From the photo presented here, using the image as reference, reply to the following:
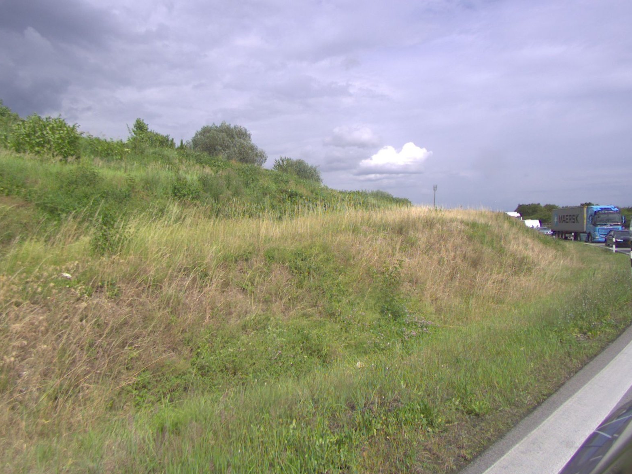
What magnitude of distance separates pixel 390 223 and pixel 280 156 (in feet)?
181

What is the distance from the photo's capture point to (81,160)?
13319 mm

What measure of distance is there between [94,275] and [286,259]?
363 centimetres

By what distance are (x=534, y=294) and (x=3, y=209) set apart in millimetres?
13944

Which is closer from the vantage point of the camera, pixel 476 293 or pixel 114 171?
pixel 476 293

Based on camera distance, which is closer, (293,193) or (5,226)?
(5,226)

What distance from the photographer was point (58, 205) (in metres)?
9.79

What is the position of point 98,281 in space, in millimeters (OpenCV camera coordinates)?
(-2937, 574, 5214)

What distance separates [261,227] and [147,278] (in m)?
4.40

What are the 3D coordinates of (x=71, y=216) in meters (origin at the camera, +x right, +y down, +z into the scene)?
(-6.27, -0.51, 9.86)

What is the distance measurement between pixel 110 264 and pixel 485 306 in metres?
7.33

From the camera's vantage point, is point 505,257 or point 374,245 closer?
point 374,245

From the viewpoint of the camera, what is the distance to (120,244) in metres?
6.31

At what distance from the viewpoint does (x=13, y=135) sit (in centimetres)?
1416

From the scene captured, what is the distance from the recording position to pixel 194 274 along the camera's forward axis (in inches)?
244

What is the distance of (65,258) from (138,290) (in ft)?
4.80

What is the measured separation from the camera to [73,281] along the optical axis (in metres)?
5.02

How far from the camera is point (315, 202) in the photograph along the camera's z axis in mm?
19629

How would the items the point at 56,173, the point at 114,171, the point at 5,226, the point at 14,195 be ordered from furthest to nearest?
the point at 114,171, the point at 56,173, the point at 14,195, the point at 5,226

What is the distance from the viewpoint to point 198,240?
28.6ft

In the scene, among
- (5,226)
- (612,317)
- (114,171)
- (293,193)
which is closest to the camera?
(612,317)

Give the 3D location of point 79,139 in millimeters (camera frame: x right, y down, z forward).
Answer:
(-11694, -4666, 18949)

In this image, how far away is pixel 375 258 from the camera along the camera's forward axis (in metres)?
10.1
